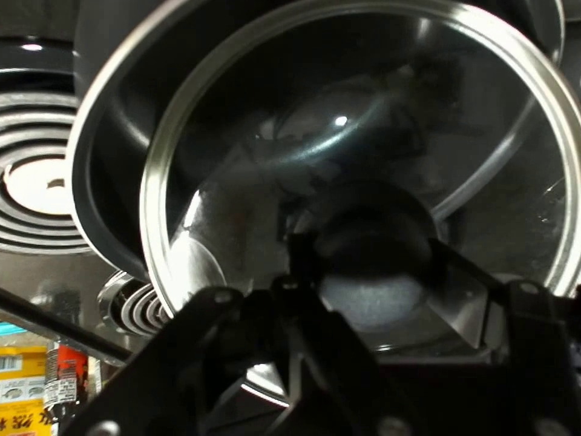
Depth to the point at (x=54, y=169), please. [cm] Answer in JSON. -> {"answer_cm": 25.3}
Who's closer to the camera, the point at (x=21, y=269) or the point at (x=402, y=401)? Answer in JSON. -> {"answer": "point at (x=402, y=401)"}
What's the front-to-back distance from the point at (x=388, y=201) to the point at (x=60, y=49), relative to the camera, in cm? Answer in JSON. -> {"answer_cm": 5.5}
